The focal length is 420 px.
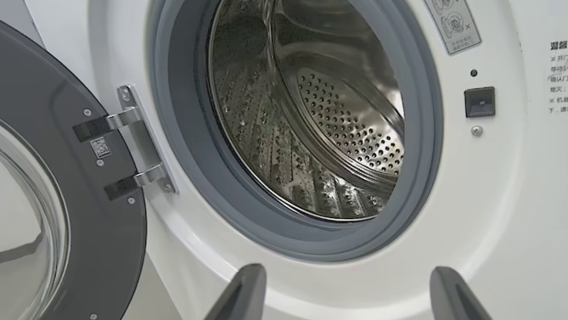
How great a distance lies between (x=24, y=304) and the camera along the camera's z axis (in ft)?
1.488

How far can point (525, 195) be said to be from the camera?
0.296 meters

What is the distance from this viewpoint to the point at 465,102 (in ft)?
1.030

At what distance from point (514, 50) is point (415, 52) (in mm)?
71

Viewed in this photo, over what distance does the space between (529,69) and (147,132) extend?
42.4 centimetres

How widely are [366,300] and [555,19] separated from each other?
33.3 centimetres

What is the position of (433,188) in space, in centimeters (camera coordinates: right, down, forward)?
(13.3, 2.5, 36.1)

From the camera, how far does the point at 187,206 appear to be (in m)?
0.565

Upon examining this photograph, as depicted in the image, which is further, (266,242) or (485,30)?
(266,242)

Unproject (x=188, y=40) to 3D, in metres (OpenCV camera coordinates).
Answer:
(-0.101, -0.128, 0.487)

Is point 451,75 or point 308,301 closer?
point 451,75

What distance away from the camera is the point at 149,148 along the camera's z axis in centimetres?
54.0

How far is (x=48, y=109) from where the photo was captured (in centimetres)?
46.5

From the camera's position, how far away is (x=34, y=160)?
0.449 m

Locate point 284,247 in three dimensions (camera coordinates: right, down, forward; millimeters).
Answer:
(0, 107, 500)

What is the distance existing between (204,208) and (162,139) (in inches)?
3.88

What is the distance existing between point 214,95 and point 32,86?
19.2cm

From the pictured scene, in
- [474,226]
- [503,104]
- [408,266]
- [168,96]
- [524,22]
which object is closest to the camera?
[524,22]

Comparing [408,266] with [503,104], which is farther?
[408,266]

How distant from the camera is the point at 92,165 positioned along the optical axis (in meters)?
0.494

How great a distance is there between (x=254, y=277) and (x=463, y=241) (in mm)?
318

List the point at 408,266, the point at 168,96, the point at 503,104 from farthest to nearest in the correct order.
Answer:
the point at 168,96
the point at 408,266
the point at 503,104

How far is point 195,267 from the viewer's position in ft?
1.918
